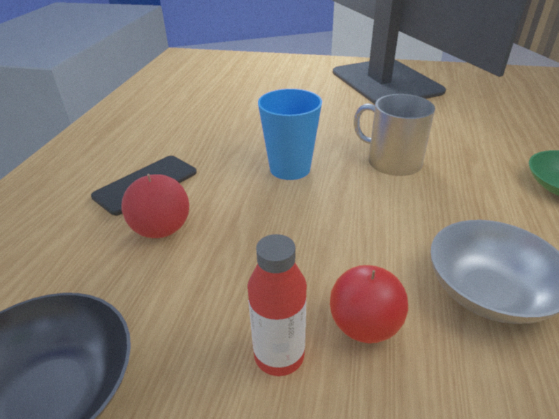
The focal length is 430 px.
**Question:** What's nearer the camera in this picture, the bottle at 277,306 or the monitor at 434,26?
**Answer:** The bottle

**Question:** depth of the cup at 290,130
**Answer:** 22.8 inches

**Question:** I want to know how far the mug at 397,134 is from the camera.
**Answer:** 23.9 inches

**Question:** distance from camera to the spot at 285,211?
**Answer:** 23.0 inches

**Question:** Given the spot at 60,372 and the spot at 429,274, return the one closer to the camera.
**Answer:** The spot at 60,372

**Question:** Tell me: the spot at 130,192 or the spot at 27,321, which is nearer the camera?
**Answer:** The spot at 27,321

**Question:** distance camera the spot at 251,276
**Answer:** 13.6 inches

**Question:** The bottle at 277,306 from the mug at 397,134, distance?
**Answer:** 14.6 inches

